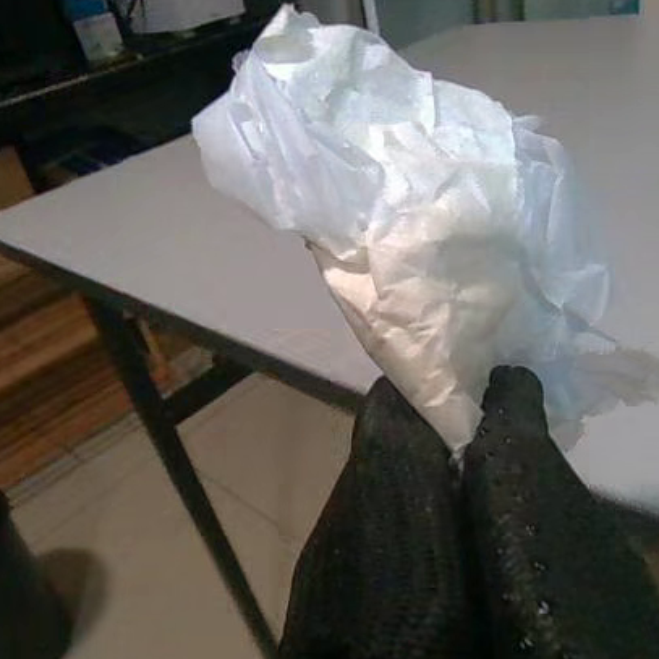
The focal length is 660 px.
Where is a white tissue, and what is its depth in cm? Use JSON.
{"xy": [431, 201], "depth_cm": 8.4}
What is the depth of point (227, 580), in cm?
78.1
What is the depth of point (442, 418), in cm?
8.2
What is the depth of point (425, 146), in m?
0.088
